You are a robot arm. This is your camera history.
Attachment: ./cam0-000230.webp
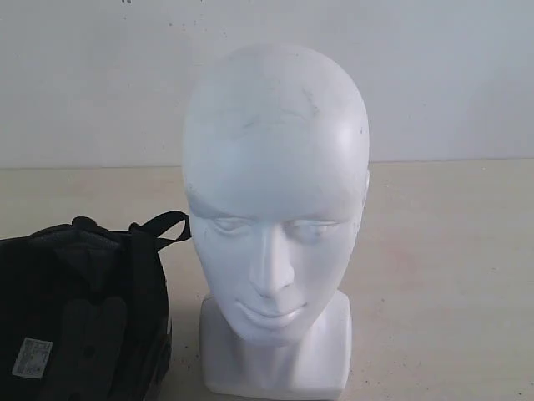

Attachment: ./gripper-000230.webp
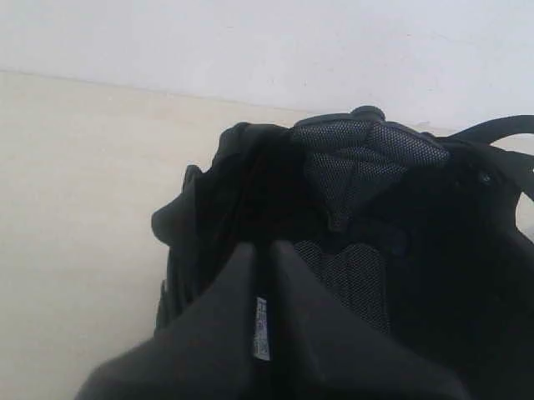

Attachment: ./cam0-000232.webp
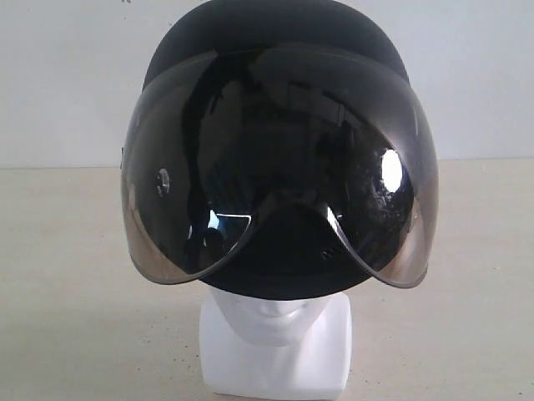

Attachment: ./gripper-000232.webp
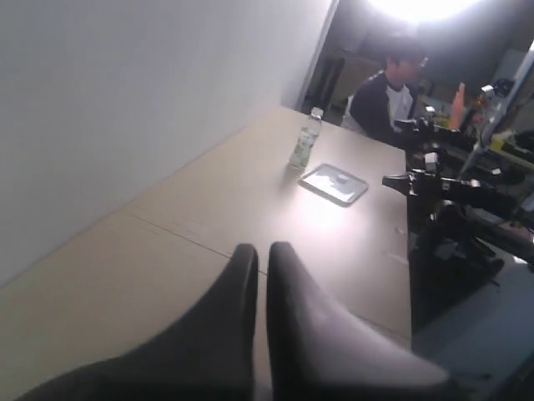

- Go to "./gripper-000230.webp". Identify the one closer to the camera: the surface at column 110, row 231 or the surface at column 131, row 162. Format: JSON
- {"value": "surface at column 110, row 231"}
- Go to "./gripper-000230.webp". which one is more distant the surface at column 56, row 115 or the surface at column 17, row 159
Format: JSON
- {"value": "surface at column 56, row 115"}
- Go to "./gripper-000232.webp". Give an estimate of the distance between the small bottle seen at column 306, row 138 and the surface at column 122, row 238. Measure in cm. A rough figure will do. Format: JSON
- {"value_cm": 71}
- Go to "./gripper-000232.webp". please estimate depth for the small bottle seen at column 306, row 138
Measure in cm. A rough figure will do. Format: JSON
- {"value_cm": 136}
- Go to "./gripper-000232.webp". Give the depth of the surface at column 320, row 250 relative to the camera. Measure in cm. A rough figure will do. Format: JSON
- {"value_cm": 100}
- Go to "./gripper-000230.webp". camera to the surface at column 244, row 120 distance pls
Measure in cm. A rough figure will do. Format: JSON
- {"value_cm": 63}
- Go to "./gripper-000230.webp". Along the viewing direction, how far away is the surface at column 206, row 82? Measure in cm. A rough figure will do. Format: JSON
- {"value_cm": 66}
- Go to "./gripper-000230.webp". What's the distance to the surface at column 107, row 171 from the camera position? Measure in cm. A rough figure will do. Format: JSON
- {"value_cm": 46}
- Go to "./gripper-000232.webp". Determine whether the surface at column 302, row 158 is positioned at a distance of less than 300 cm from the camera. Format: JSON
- {"value": true}
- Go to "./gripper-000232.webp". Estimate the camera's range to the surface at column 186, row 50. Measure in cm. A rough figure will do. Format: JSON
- {"value_cm": 86}
